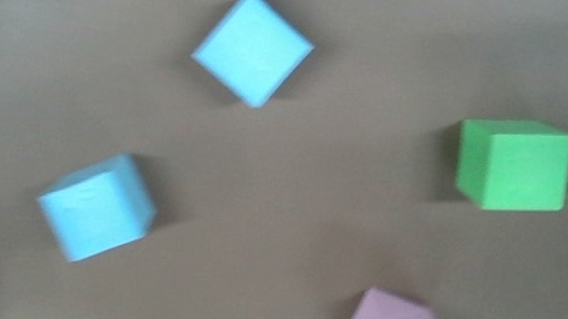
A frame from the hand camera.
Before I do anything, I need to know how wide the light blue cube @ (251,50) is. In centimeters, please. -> 6 cm
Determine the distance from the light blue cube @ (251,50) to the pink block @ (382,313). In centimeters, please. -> 25 cm
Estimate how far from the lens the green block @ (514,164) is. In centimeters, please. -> 43 cm
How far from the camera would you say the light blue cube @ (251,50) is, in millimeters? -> 415 mm
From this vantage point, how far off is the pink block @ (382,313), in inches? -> 19 in
